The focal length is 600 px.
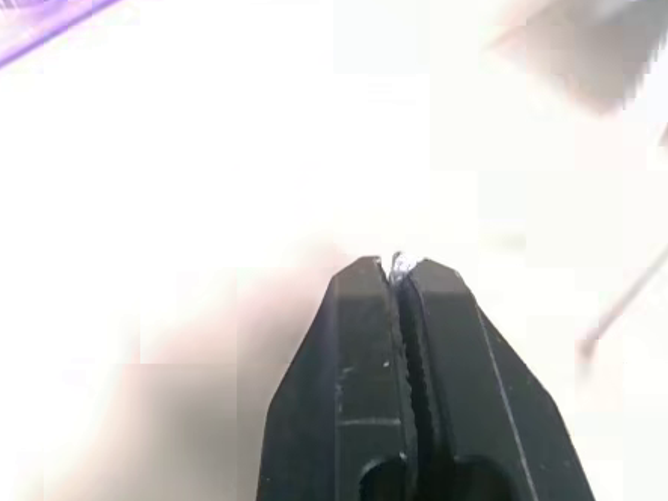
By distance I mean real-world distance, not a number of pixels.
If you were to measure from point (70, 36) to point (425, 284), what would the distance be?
0.499 feet

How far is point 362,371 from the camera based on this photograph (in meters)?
0.07

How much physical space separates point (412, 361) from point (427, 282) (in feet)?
0.04

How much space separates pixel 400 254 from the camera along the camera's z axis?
96mm

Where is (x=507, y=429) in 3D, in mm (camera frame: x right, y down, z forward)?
(18, 18, 62)

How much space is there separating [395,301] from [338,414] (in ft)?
0.08

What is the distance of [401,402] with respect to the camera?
0.06m

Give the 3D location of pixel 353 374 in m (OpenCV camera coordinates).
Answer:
(0.002, 0.014, 0.066)

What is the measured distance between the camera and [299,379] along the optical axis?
68 millimetres

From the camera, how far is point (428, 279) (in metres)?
0.08

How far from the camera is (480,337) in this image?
0.07 m

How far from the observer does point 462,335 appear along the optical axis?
7.2 centimetres

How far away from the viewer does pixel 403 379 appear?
0.07 metres

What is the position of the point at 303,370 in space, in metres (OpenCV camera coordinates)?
(-0.003, 0.014, 0.068)

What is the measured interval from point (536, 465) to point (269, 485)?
2.6 centimetres

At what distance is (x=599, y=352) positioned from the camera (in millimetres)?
121
